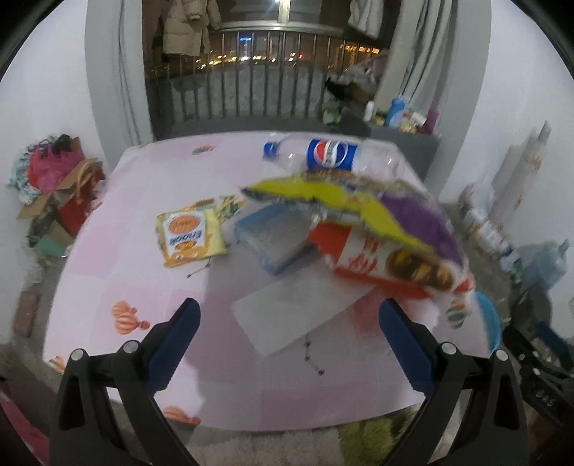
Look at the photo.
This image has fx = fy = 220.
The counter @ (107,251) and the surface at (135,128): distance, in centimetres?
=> approx. 119.8 cm
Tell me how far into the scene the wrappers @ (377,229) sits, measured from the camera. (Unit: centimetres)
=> approx. 12.9 cm
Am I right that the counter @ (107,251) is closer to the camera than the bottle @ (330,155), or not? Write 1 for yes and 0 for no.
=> 1
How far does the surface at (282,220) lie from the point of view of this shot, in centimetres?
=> approx. 26.6 cm
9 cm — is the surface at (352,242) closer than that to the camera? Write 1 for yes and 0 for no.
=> 0
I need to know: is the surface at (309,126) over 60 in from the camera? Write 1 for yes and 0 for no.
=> 1
